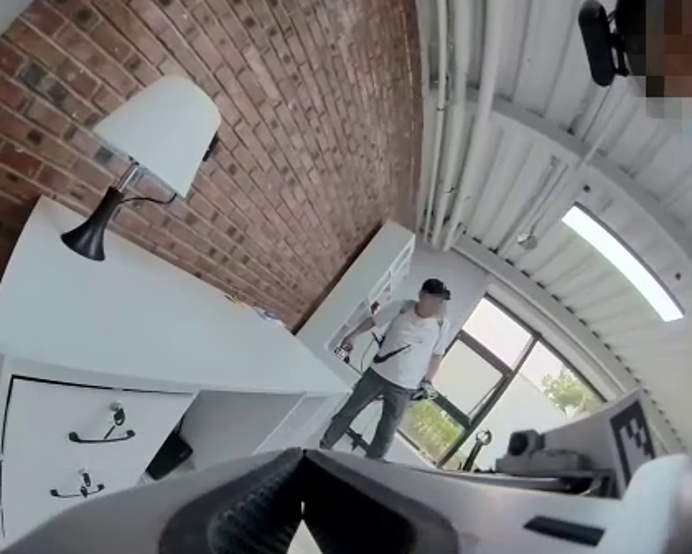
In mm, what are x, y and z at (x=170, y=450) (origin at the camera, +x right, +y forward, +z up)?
(-748, 738, -738)

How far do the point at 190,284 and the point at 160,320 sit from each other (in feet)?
1.32

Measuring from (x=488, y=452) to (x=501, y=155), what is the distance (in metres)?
3.35

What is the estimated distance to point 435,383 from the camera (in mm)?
3103

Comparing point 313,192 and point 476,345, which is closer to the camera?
point 313,192

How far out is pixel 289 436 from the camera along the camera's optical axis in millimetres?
1051

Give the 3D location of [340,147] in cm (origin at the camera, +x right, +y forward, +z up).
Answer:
(-1.4, 129.3, 68.1)

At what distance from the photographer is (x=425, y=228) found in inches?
122.71

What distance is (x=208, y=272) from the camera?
992mm

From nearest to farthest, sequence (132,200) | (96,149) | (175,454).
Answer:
(96,149) < (132,200) < (175,454)

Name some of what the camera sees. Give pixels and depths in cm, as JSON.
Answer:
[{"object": "top drawer", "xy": [102, 431], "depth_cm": 22.2}]

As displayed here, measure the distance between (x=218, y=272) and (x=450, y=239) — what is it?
270.8 cm

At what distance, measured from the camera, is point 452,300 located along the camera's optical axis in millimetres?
3173

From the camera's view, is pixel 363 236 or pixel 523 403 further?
pixel 523 403

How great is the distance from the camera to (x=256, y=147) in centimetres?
88.9

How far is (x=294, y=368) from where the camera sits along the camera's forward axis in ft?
2.42

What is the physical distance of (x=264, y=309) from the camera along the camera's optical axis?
1501mm

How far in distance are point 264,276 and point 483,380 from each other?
314.4cm
